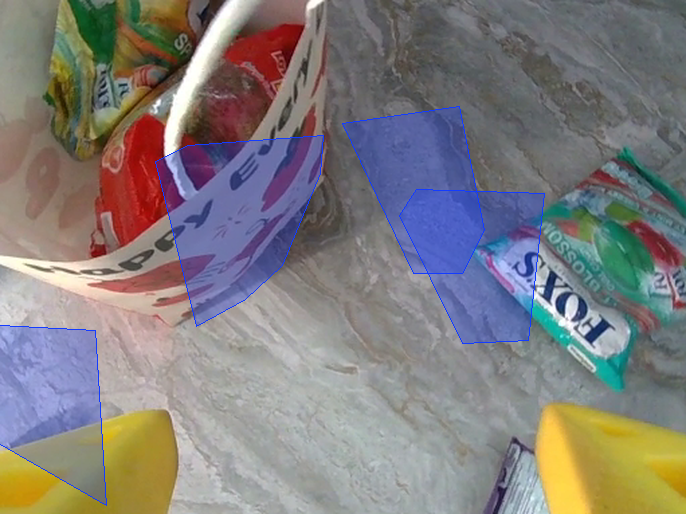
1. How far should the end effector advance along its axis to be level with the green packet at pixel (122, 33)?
Approx. 25.5 centimeters.
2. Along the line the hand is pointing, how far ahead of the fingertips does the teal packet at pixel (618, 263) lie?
Close to 24.7 centimeters.
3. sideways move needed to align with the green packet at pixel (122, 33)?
About 13.3 centimeters left, I think.
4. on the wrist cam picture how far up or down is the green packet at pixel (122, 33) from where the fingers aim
4.9 centimeters up in the tool frame.
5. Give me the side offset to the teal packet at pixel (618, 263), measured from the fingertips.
Approximately 18.4 centimeters right.
